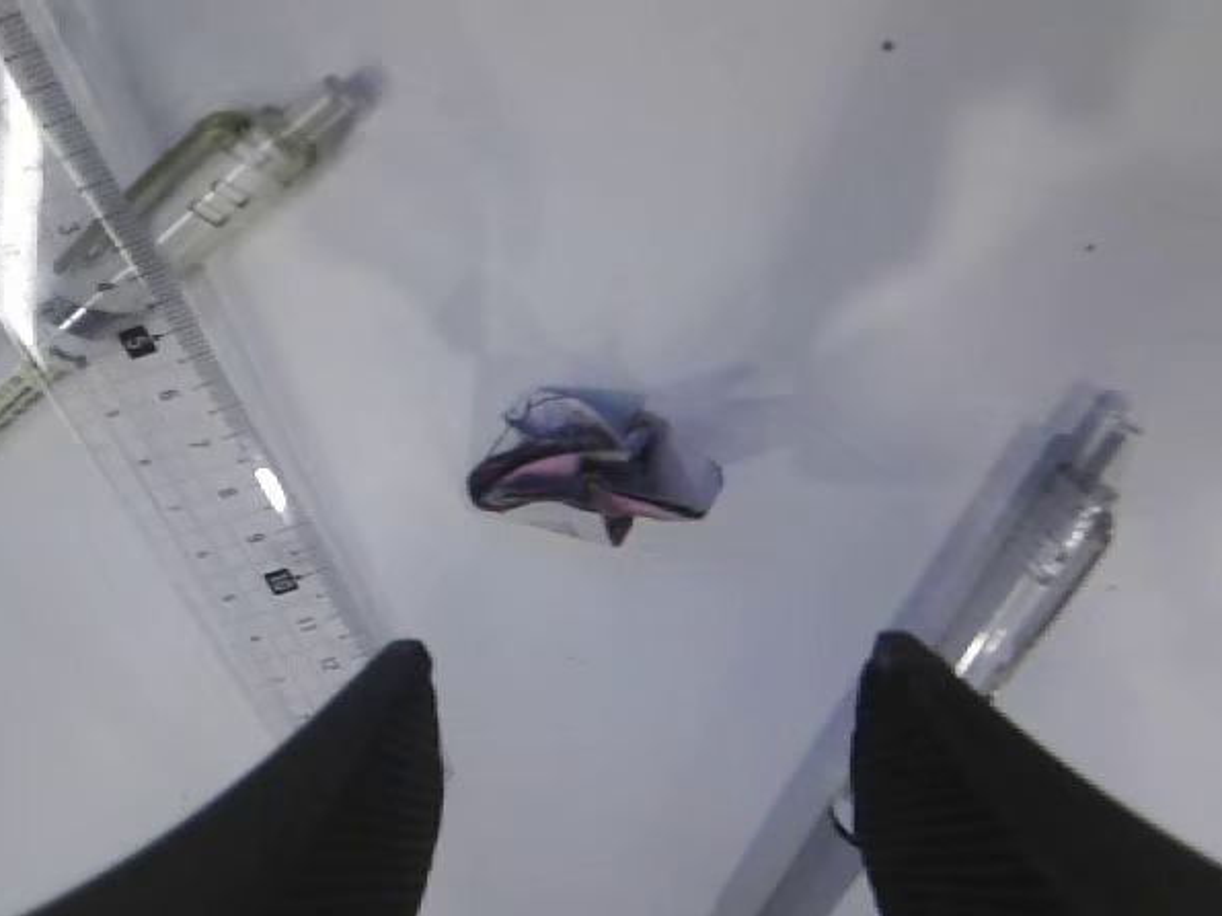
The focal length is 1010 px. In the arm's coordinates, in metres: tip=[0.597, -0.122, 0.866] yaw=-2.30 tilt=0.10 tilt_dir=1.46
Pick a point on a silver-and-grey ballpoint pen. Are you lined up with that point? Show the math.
Silver-and-grey ballpoint pen: at (1048, 539)
Where the gripper would land: (657, 475)
Offset right in the image ≈ 0.068 m
Offset up in the image ≈ -0.016 m
Image right, in the arm's axes = (cos(yaw), sin(yaw)) = (cos(-2.30), sin(-2.30)) = (-0.666, -0.746)
Image up, in the arm's axes = (-sin(yaw), cos(yaw)) = (0.746, -0.666)
Move = offset right × image right + offset up × image up = 0.068 × (-0.666, -0.746) + (-0.016) × (0.746, -0.666) = (-0.057, -0.040) m
Goal = tip + move = (0.597, -0.122) + (-0.057, -0.040) = (0.540, -0.162) m
Length of the move = √((-0.057)² + (-0.040)²) = 0.070 m
Lined up (within 0.02 m)? 0.070 ≥ 0.02, so no
